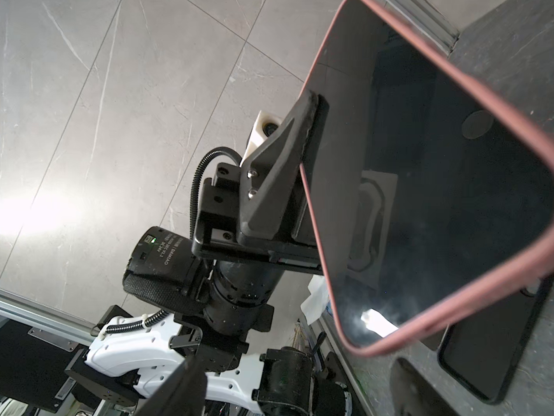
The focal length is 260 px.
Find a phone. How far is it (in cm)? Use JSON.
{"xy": [453, 206], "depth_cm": 5.9}
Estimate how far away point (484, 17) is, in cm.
55.3
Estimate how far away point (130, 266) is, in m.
0.21
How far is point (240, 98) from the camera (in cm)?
61.5
